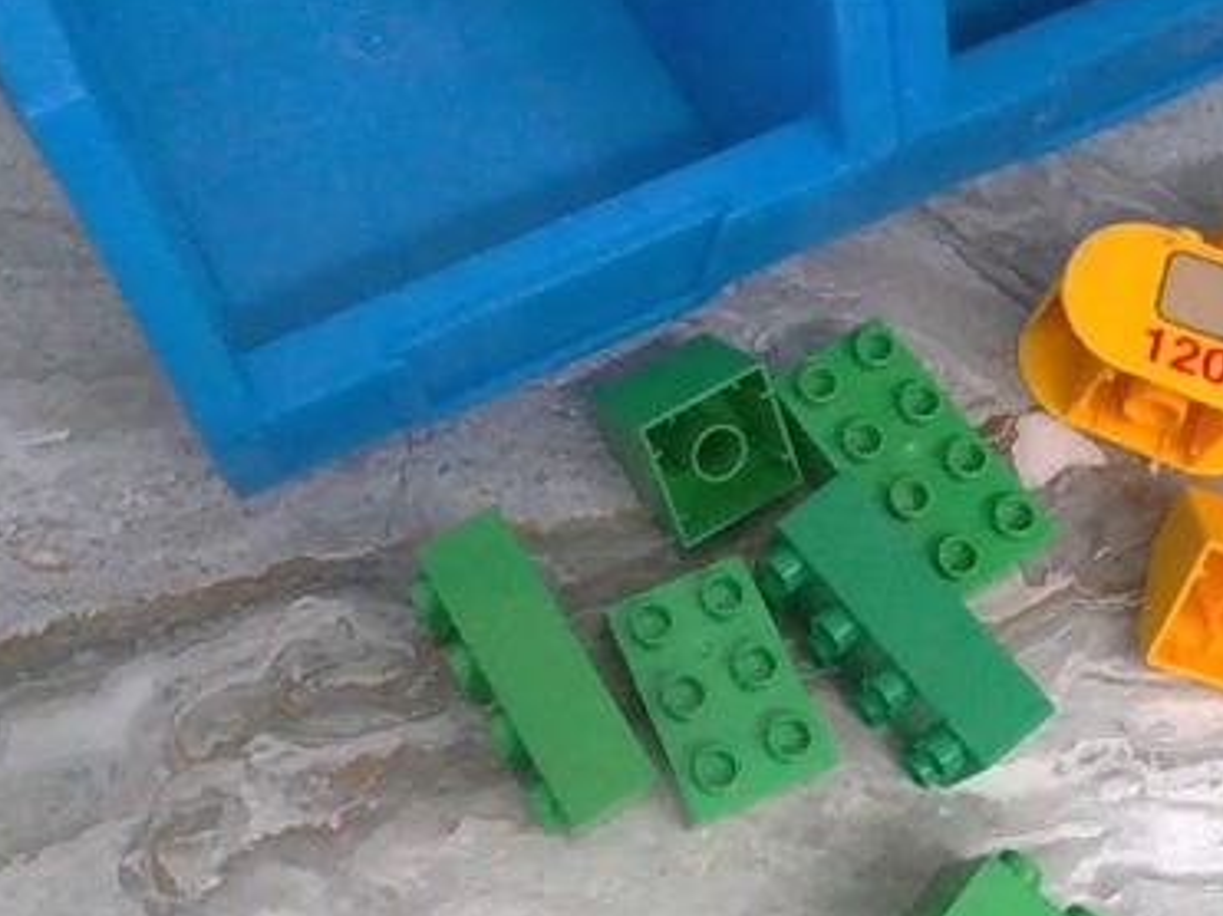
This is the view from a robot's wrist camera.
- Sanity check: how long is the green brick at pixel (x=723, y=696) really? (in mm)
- about 47mm
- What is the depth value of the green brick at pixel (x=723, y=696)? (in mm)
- about 264mm
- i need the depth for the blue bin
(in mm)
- about 333mm
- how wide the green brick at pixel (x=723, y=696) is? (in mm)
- about 29mm
